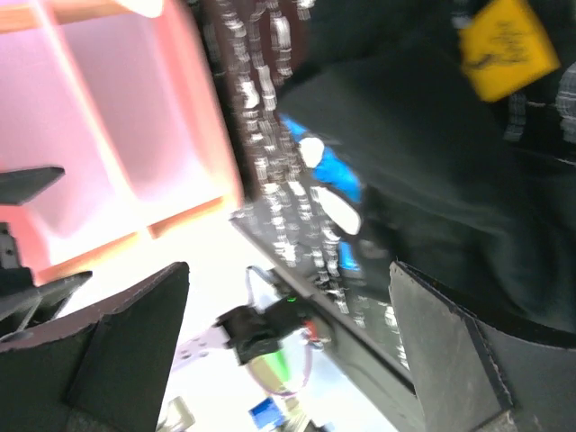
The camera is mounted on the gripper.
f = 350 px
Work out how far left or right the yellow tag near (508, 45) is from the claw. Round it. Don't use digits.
Twelve centimetres to the right.
